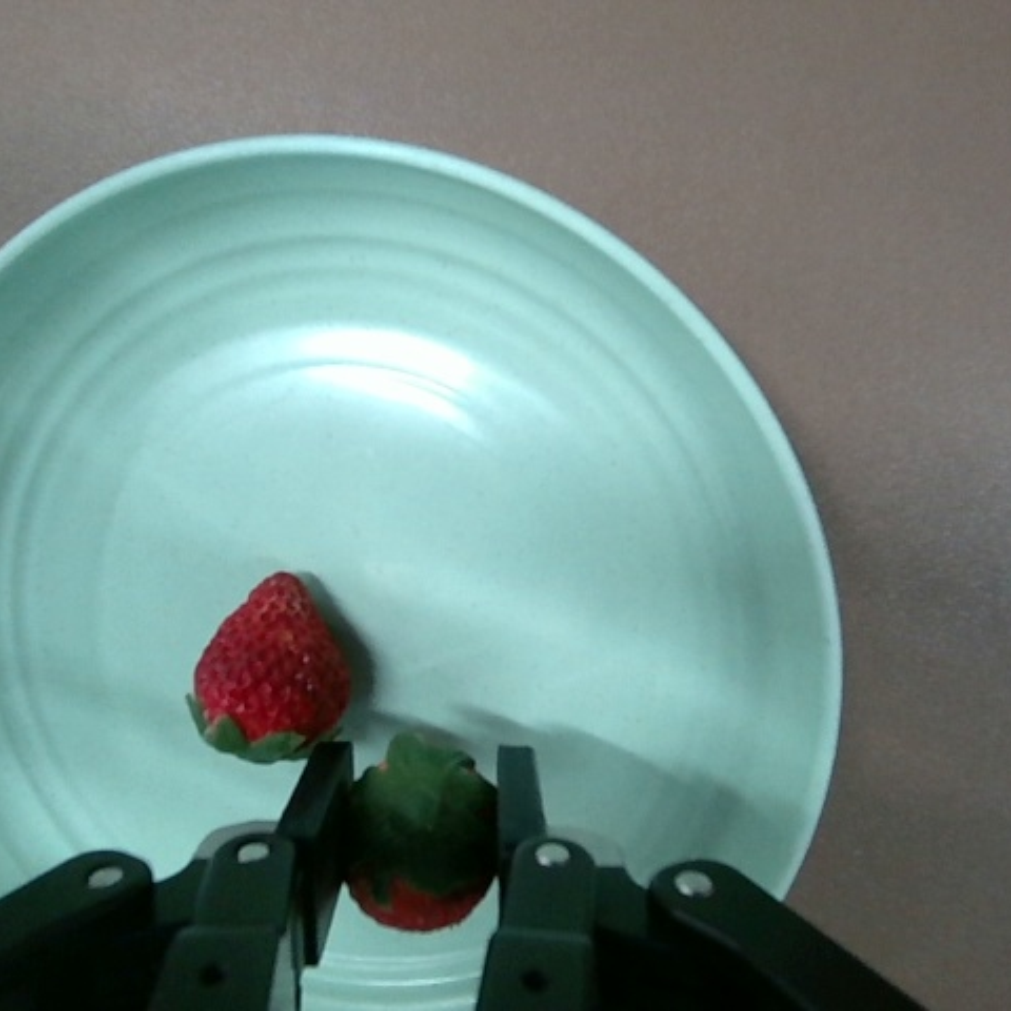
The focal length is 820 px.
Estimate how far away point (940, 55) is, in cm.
14.9
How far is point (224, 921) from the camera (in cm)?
9.7
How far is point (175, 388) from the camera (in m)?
0.174
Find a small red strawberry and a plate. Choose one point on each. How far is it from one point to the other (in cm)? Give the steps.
Small red strawberry: at (272, 679), depth ~ 15.7 cm
Plate: at (357, 363), depth ~ 16.9 cm
Gap in the image plane ~ 6.5 cm
Depth gap = 16.9 - 15.7 = 1.2 cm
Total distance = sqrt(gap in the image plane**2 + depth gap**2) = sqrt(6.5**2 + 1.2**2) = 6.6 cm
